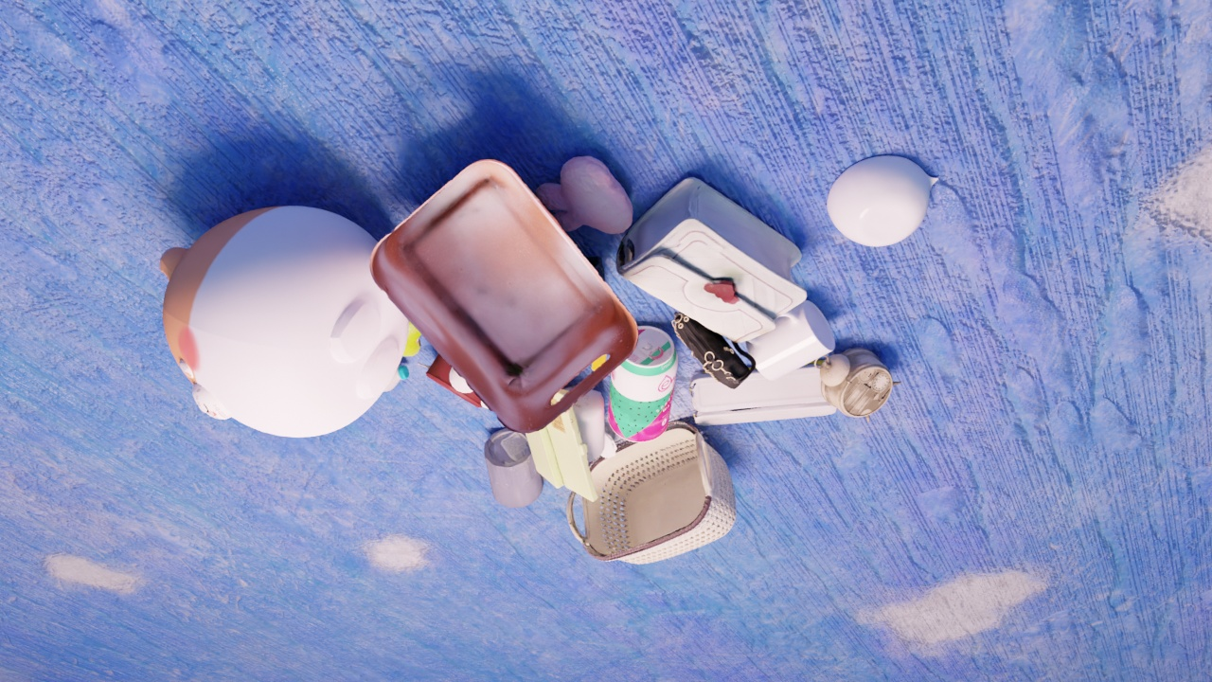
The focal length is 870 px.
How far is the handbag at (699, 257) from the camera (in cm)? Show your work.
Opposite edges: (644, 215), (789, 311)
Real span ≈ 20.8 cm
Span in pixels = √((789 - 644)² + (311 - 215)²) = 174 px
Depth = focal length × real span / span in pixels = 870 × 20.8 / 174 = 104.0 cm
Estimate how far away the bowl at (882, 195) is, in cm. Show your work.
Opposite edges: (826, 201), (929, 200)
Real span ≈ 11.7 cm
Span in pixels = √((929 - 826)² + (201 - 200)²) = 103 px
Depth = focal length × real span / span in pixels = 870 × 11.7 / 103 = 98.8 cm
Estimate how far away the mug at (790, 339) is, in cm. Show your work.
Opposite edges: (755, 368), (829, 326)
Real span ≈ 11.1 cm
Span in pixels = √((829 - 755)² + (368 - 326)²) = 85 px
Depth = focal length × real span / span in pixels = 870 × 11.1 / 85 = 113.6 cm
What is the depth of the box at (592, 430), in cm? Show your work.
Opposite edges: (589, 391), (608, 457)
Real span ≈ 10.3 cm
Span in pixels = √((608 - 589)² + (457 - 391)²) = 69 px
Depth = focal length × real span / span in pixels = 870 × 10.3 / 69 = 129.9 cm
